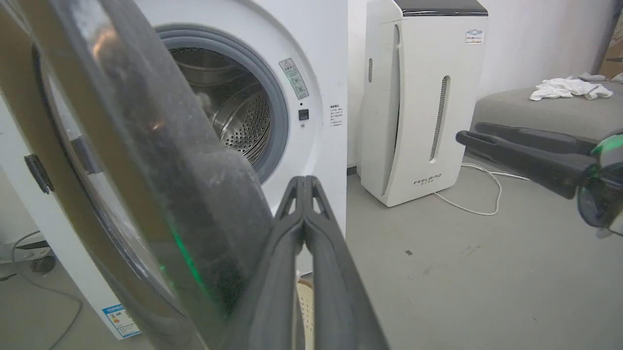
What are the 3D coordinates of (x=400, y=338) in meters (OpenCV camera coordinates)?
(0.212, 0.388, 0.531)

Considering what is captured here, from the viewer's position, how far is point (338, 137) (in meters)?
0.531

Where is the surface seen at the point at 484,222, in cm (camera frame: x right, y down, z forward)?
(63.8, 19.7, 83.9)

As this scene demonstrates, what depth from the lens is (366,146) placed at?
0.989 meters

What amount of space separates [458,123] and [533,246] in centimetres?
47.3

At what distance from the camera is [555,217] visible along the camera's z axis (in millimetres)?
832

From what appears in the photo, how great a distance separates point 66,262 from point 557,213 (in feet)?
4.791

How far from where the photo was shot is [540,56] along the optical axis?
139.9cm

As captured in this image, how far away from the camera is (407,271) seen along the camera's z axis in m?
0.690

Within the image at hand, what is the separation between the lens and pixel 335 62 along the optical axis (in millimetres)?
463

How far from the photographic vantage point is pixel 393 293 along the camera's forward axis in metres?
0.631

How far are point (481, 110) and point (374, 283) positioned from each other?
112.3cm

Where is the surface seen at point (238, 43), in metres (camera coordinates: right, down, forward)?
(-0.118, -0.215, 0.407)

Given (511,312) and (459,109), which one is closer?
(511,312)

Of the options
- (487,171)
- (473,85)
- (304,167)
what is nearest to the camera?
(304,167)

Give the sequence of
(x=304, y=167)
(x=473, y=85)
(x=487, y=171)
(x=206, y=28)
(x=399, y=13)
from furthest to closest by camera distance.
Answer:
(x=487, y=171) > (x=473, y=85) > (x=399, y=13) > (x=304, y=167) > (x=206, y=28)

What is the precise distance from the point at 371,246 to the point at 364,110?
20.48 inches

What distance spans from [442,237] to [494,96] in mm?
898

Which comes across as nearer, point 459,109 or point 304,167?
point 304,167

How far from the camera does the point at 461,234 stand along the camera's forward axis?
80.7 cm

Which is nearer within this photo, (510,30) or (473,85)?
(473,85)

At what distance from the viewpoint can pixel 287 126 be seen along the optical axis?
498mm

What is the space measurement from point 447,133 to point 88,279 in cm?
110.2
